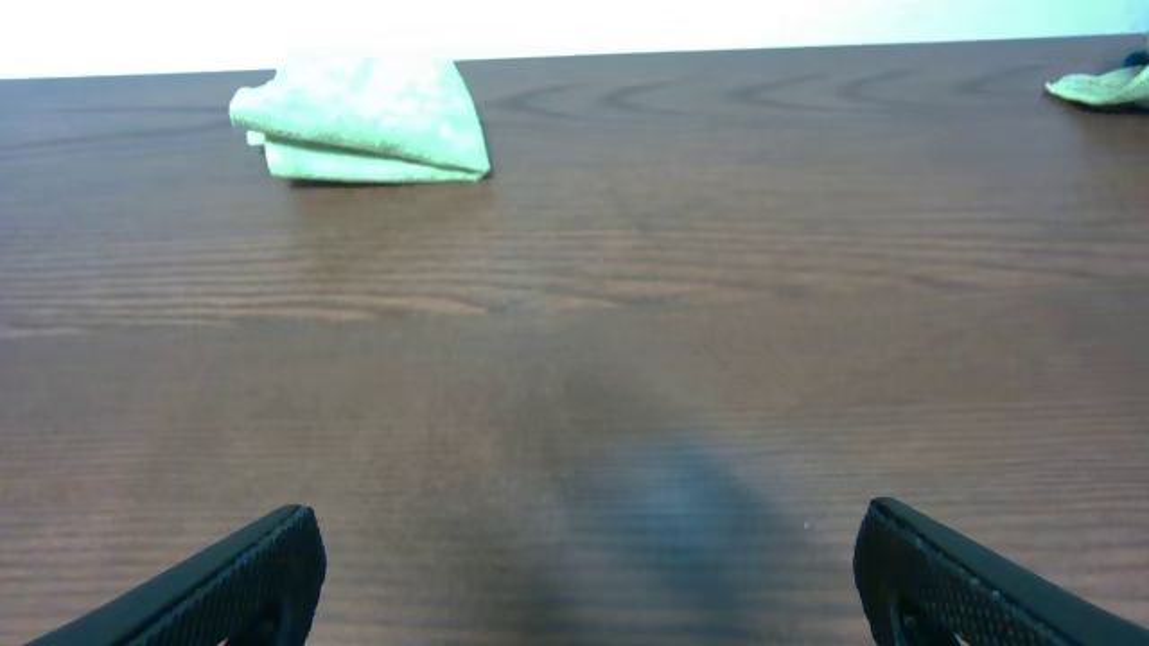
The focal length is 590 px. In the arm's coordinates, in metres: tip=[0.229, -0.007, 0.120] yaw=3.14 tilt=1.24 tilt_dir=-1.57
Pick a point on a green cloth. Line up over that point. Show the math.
Green cloth: at (352, 119)
Spot straight below the gripper: below the picture
Error right in the picture: about -0.148 m
Error up in the picture: about 0.315 m
Picture right, in the arm's axes = (cos(yaw), sin(yaw)) = (cos(3.14), sin(3.14)) = (-1.000, 0.002)
Picture up, in the arm's axes = (-sin(yaw), cos(yaw)) = (-0.002, -1.000)
Move = error right * picture right + error up * picture up = -0.148 * (-1.000, 0.002) + 0.315 * (-0.002, -1.000) = (0.147, -0.315) m
New position = tip + move = (0.229, -0.007) + (0.147, -0.315) = (0.376, -0.322) m
Length of the move = sqrt(0.147^2 + (-0.315)^2) = 0.348 m
Lined up before moving (within 0.02 m)? 0.348 >= 0.02, so no
